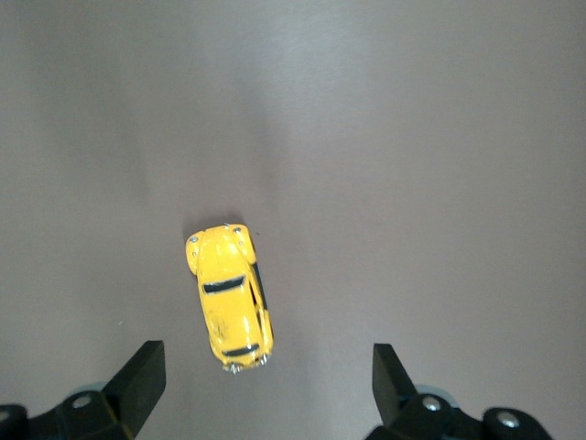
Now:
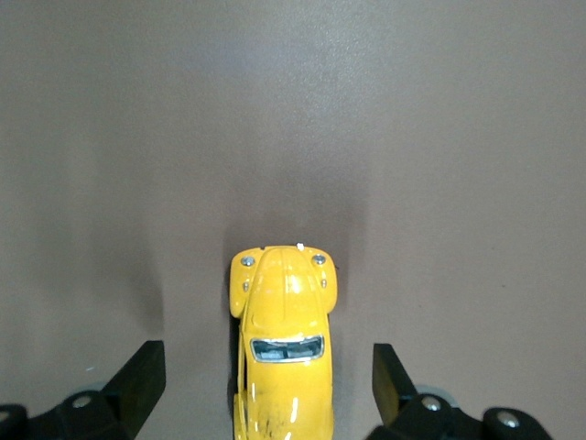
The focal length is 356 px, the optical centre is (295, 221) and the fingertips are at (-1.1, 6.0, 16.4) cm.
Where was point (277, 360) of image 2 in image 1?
[218, 293]
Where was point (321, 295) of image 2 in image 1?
[240, 252]
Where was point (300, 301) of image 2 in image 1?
[227, 257]
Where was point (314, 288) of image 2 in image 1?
[235, 248]
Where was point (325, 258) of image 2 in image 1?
[241, 228]
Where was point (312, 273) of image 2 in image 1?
[233, 239]
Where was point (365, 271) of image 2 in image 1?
[279, 234]
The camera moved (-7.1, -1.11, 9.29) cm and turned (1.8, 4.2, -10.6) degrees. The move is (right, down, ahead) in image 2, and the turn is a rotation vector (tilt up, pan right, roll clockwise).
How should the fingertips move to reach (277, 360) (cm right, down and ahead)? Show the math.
In image 1: (218, 293)
Lens distortion: small
Corrected for the turn = (218, 293) rotated by (-1.8, -4.2, 10.6) degrees = (176, 288)
Parallax in x = 176 - 277 = -101 px
Pixels from centre = 176 - 295 = -119 px
Depth = (focal length · move right - pixels from centre · move ahead) / parallax = (356 · (-7.1) - (-119) · 9.29) / (-101) = (-2527.6 - (-1105.51)) / (-101) = -1422.09 / (-101) = 14.1 cm
Right of the camera = (x - centre x) · depth / focal length = (277 - 295) · 14.1 / 356 = -0.7 cm
Down from the camera = (y - centre y) · depth / focal length = (360 - 221) · 14.1 / 356 = 5.5 cm
Offset = (right, down, depth) - fingertips = (-0.7, 5.5, 14.1) - (-1.1, 6.0, 16.4) = (0.4, -0.5, -2.3) cm
Would the fingertips close on that exact spot? yes
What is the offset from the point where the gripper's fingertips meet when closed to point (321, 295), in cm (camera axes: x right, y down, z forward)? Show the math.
In image 1: (240, 252)
Lens distortion: small
Corrected for the turn = (240, 252) rotated by (-1.8, -4.2, 10.6) degrees = (207, 250)
Parallax in x = 207 - 321 = -114 px
Pixels from centre = 207 - 295 = -88 px
Depth = (focal length · move right - pixels from centre · move ahead) / parallax = (356 · (-7.1) - (-88) · 9.29) / (-114) = (-2527.6 - (-817.52)) / (-114) = -1710.08 / (-114) = 15.0 cm
Right of the camera = (x - centre x) · depth / focal length = (321 - 295) · 15.0 / 356 = 1.1 cm
Down from the camera = (y - centre y) · depth / focal length = (295 - 221) · 15.0 / 356 = 3.1 cm
Offset = (right, down, depth) - fingertips = (1.1, 3.1, 15.0) - (-1.1, 6.0, 16.4) = (2.2, -2.9, -1.4) cm
Would the fingertips close on that exact spot? no
